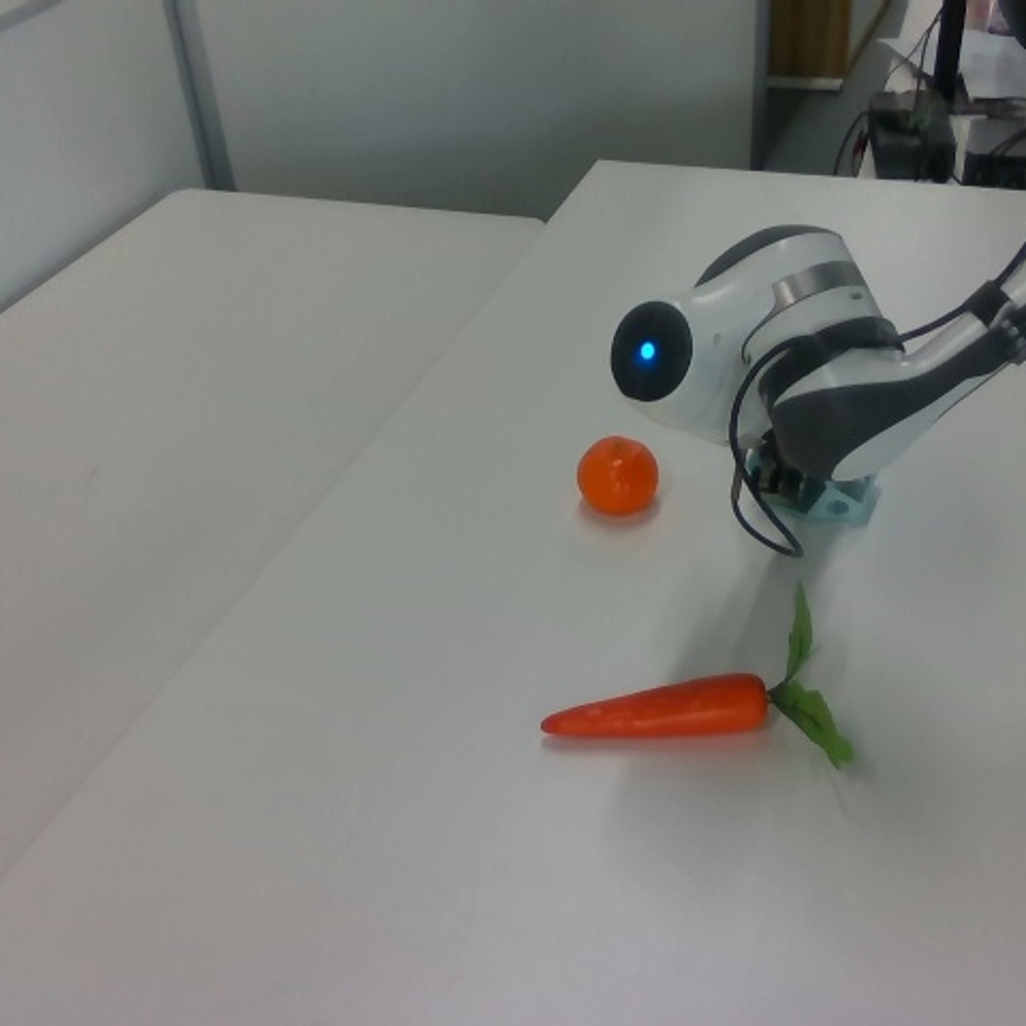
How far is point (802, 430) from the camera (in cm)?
85.3
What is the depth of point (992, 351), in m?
0.817
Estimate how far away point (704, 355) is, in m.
0.866
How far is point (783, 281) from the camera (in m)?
0.866
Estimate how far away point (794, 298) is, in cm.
86.1
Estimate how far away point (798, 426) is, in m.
0.857
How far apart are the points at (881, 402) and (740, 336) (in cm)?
10.8
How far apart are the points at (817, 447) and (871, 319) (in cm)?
9.3
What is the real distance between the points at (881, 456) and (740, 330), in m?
0.125
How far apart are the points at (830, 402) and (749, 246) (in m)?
0.131
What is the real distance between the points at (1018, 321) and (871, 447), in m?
0.117
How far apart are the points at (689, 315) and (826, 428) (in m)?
0.117
